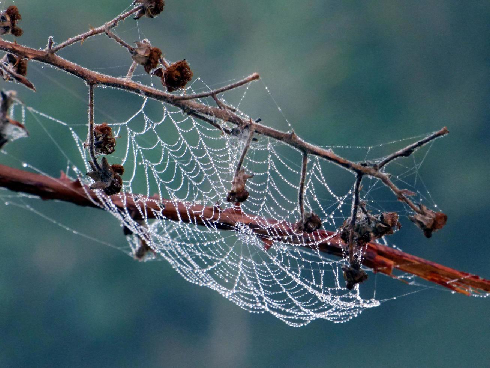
**Question:** Depth check: is the point at 424,271 in front of the point at 41,55 from the camera's point of view?
**Answer:** no

**Question:** Is the gap between the camera and the thorny stem at 95,30 smaller than 13 inches?
**Answer:** yes

**Question:** Depth reading at the dried seed pod at 175,75? No need to be exact.
**Answer:** about 8 inches

**Question:** How much distance separates the camera from the point at 103,131? No need to be exact.
**Answer:** about 8 inches

**Question:** how far the dried seed pod at 175,75 from the thorny stem at 95,30
No need to be exact.
**Answer:** about 1 inch

**Question:** The point at 33,180 is how far from the camera? No need to be exact.
**Answer:** about 9 inches

**Question:** how far between the point at 424,271 and the point at 41,55
No need to be exact.
**Answer:** about 6 inches

